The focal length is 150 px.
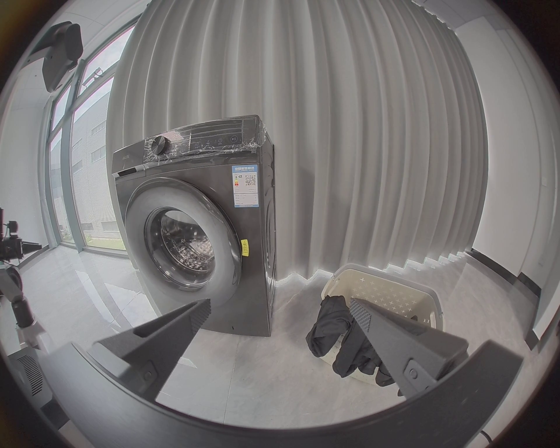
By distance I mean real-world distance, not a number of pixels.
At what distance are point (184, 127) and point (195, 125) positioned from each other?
35 mm

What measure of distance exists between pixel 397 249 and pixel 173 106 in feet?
5.889

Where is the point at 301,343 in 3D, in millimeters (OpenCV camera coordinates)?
(95, 533, 565)

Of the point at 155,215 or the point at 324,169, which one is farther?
the point at 324,169

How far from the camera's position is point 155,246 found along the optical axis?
481 mm

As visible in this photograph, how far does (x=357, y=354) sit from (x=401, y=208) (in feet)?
3.036

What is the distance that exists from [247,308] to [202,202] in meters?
0.412

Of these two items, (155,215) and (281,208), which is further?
(281,208)

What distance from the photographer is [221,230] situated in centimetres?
38.0

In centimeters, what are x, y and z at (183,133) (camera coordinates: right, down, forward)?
(-26.7, -25.0, 33.7)

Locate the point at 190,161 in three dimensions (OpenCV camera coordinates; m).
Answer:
(-0.241, -0.169, 0.355)

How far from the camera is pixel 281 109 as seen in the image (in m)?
0.661

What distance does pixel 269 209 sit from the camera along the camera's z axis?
57.4cm

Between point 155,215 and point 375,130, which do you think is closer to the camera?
point 155,215

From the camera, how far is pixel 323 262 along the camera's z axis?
1.035 m

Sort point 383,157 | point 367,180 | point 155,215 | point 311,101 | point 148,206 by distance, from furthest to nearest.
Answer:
point 367,180
point 383,157
point 311,101
point 155,215
point 148,206

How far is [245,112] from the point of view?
0.690 metres

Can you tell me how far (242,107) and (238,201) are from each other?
25.04 inches

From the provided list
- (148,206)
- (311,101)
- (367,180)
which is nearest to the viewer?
(148,206)

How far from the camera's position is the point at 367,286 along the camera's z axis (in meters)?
0.534

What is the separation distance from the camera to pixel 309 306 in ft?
2.558

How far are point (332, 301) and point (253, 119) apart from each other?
0.516 meters

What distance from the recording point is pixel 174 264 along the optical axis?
1.784 feet
